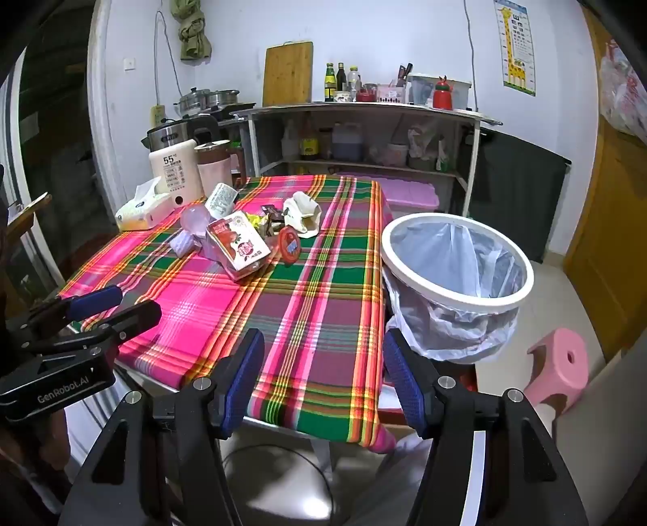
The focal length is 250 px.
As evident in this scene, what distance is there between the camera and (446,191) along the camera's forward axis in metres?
1.284

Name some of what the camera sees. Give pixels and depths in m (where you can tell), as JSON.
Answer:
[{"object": "white-rimmed bin", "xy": [457, 267], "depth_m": 0.426}, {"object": "crumpled cream bag", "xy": [303, 213], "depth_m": 0.394}, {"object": "clear plastic bottle", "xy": [195, 220]}, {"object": "red strawberry milk carton", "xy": [239, 245], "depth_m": 0.282}, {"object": "round red lid", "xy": [289, 243], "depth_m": 0.314}, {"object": "pink stool", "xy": [560, 364]}]

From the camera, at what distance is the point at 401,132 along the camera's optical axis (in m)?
1.191

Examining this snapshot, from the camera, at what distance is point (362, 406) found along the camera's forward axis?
0.555 feet

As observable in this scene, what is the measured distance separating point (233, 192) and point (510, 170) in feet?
4.439

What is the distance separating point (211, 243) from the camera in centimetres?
28.4

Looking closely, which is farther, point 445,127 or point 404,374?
point 445,127

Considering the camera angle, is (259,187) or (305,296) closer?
(305,296)

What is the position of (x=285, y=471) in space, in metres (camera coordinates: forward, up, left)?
(0.477, -0.504, 0.091)

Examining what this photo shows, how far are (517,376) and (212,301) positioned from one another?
3.124 ft

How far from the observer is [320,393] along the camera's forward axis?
0.179 meters

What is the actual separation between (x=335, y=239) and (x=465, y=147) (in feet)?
3.843

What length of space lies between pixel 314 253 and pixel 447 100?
89.5 centimetres

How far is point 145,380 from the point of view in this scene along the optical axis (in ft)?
0.616

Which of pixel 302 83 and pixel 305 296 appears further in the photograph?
pixel 302 83

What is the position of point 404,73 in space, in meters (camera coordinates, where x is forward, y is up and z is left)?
(0.970, 1.077, -0.451)

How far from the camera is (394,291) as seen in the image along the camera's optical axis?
311 millimetres

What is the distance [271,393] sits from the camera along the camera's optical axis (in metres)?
0.179
